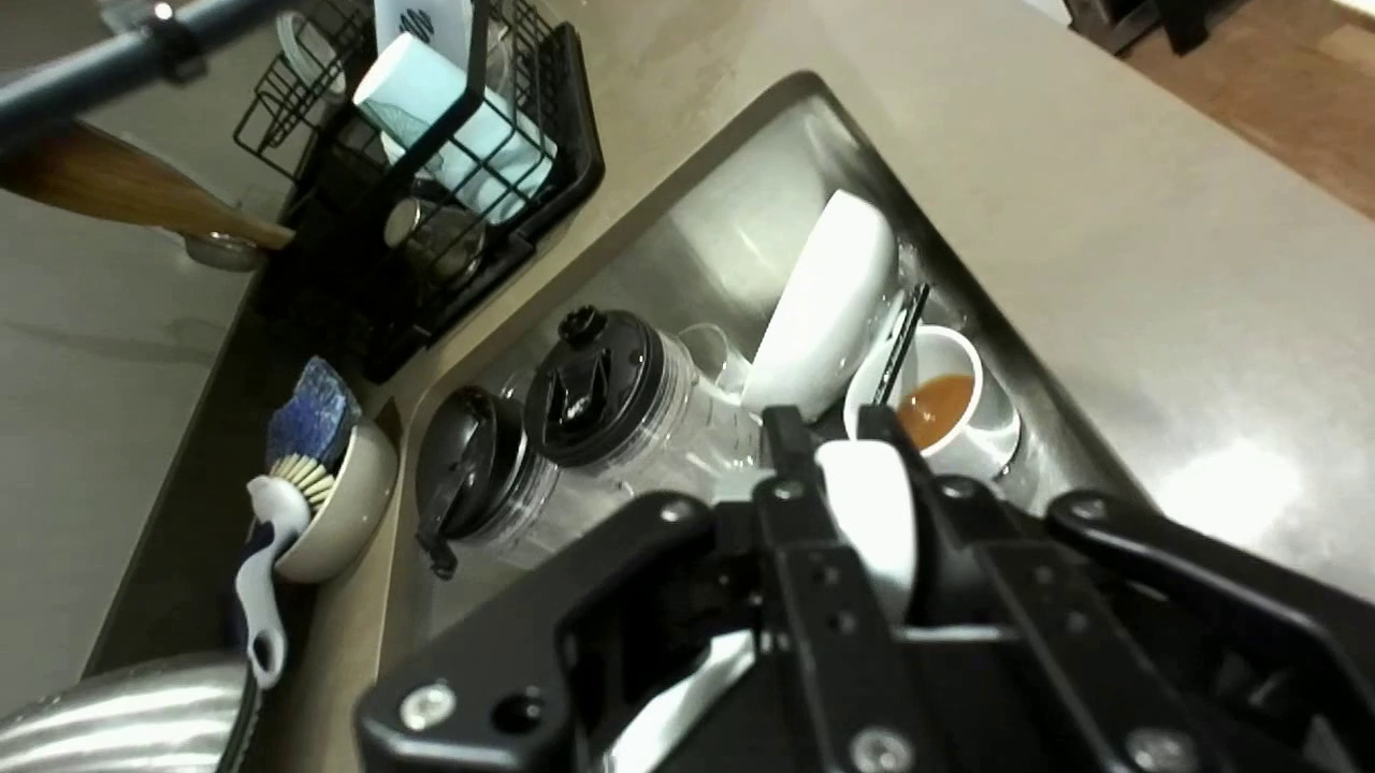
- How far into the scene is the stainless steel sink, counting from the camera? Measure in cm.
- about 57.0 cm
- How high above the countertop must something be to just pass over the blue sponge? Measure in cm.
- about 7.8 cm
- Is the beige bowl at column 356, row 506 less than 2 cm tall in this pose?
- no
